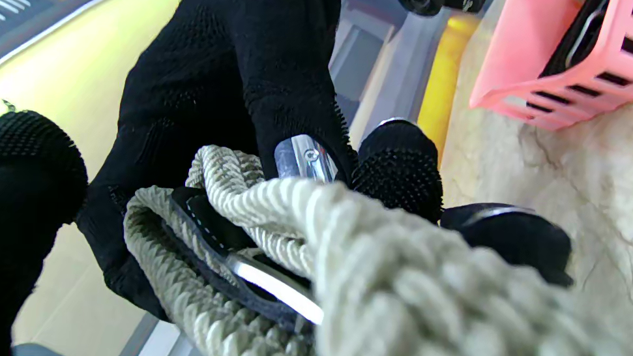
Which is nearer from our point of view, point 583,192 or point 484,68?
point 583,192

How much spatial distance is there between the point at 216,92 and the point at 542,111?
27.8 centimetres

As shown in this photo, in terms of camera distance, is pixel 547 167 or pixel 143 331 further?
pixel 143 331

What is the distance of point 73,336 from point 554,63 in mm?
495

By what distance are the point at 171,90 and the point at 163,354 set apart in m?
0.332

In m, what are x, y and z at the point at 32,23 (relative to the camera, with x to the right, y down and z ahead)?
(-0.417, -0.226, 0.519)

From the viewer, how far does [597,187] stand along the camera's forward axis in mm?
241

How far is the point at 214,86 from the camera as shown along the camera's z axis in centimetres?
12.7

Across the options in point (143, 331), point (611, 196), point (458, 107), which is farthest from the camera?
point (458, 107)

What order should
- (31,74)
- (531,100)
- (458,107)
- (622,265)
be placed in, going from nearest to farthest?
(622,265) → (531,100) → (31,74) → (458,107)

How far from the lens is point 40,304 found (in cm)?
35.2

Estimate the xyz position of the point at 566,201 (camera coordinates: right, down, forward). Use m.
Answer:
(0.188, 0.017, 0.267)

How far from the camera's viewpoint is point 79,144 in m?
0.446

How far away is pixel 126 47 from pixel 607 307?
0.636 m

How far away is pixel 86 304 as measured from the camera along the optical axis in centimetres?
36.3

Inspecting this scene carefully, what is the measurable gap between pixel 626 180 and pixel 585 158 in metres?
0.048

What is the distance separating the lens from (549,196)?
0.947 ft

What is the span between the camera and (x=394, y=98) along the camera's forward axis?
663 millimetres

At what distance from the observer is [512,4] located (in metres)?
0.336

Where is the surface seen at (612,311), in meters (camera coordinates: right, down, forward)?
(0.163, 0.073, 0.194)

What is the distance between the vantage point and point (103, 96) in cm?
49.2

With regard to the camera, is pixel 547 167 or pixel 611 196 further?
pixel 547 167

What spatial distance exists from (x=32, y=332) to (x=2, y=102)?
293 millimetres
